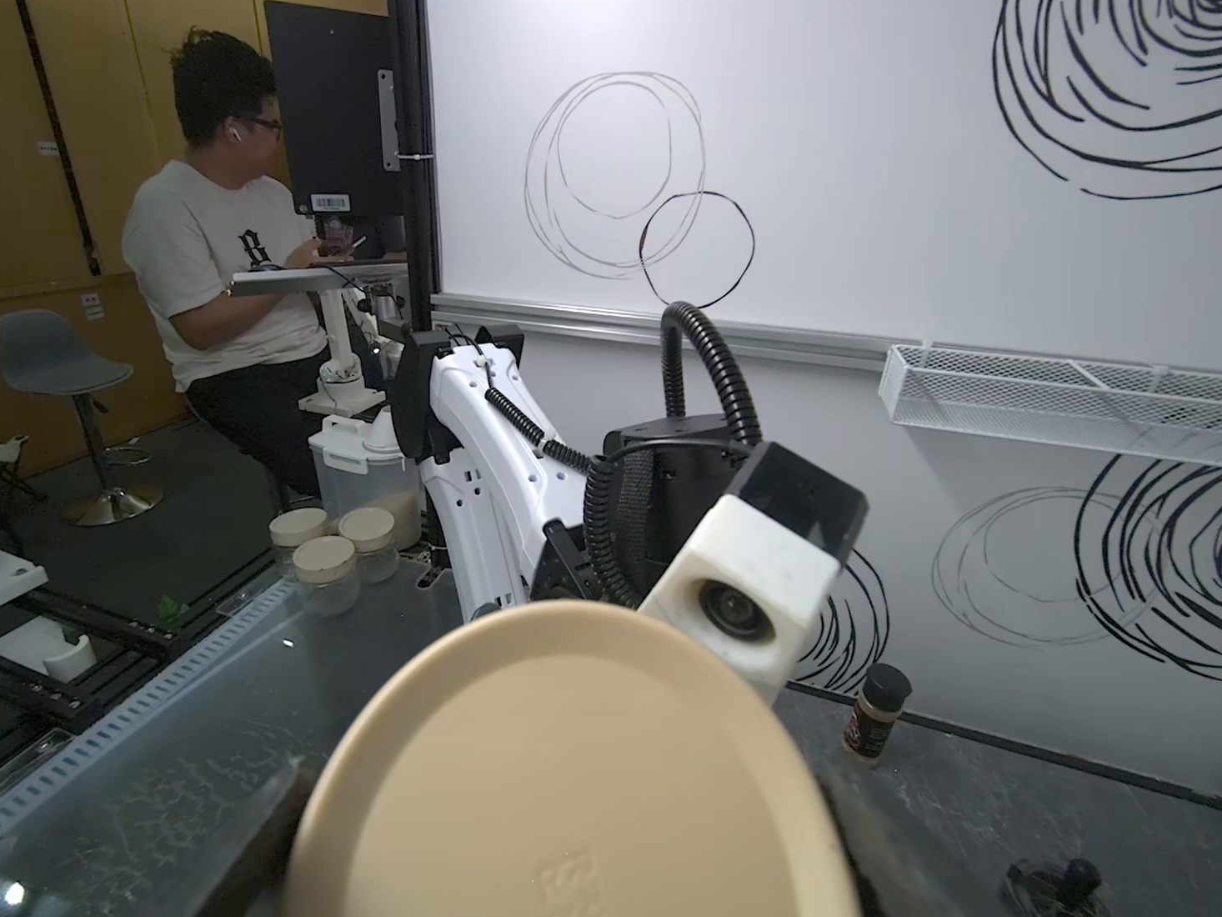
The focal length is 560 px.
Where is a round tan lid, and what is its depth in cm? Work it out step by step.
Pixel: (567, 804)
Endpoints: (317, 785), (815, 785)
Apparent size = 815 - 317 = 498 px
True size ~ 6.8 cm
Distance from the camera = focal length * true size / apparent size = 560 * 6.8 / 498 = 7.6 cm
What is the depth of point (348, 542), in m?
0.784
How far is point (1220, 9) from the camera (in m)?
0.429
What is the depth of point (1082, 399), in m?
0.500
